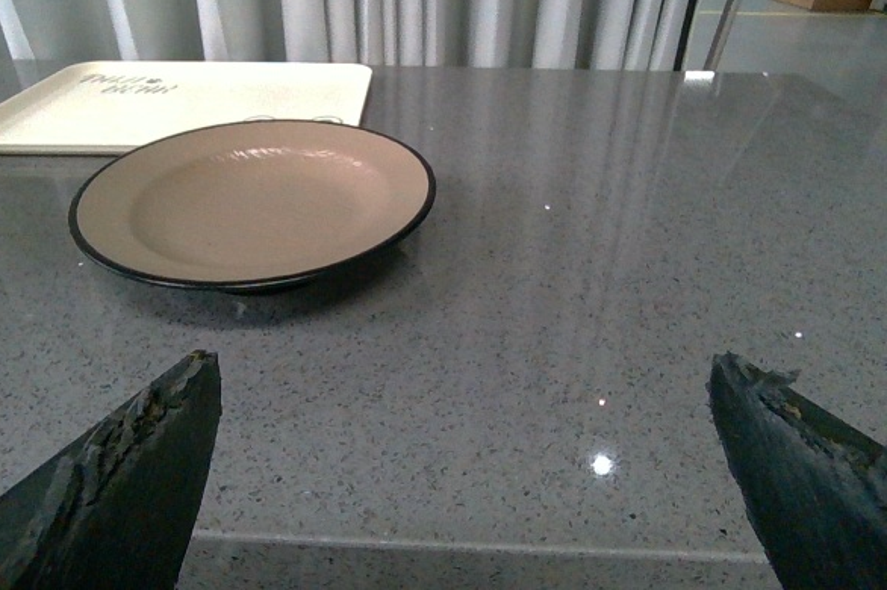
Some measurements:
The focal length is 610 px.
[INFO] the plate @ (256, 204) lateral displacement: left: 0.110 m
